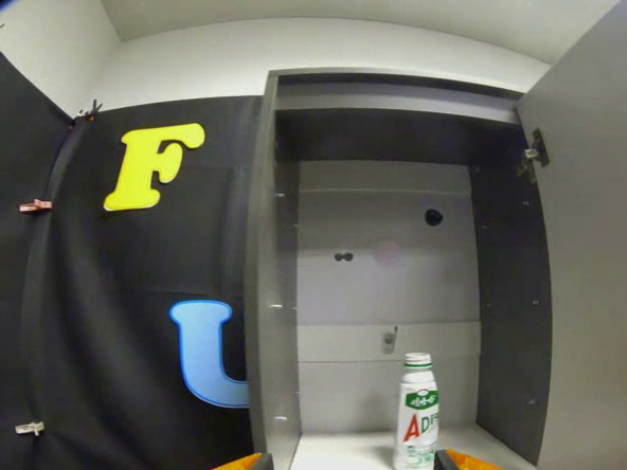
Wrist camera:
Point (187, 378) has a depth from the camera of 28.9 in.
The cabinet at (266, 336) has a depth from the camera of 13.8 in.
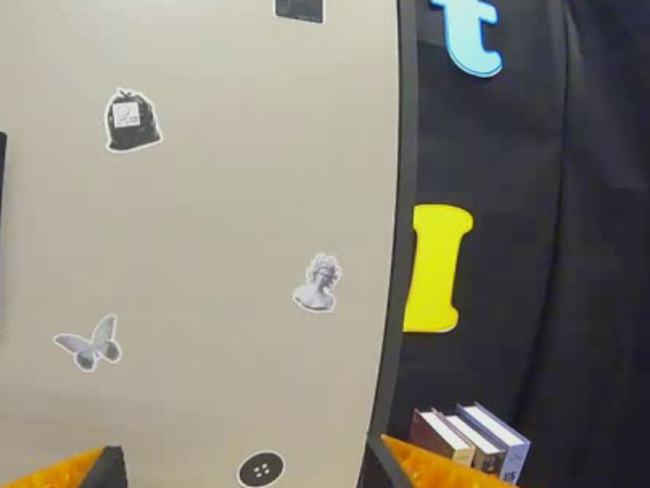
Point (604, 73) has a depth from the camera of 38.9 in.
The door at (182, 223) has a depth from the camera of 12.9 in.
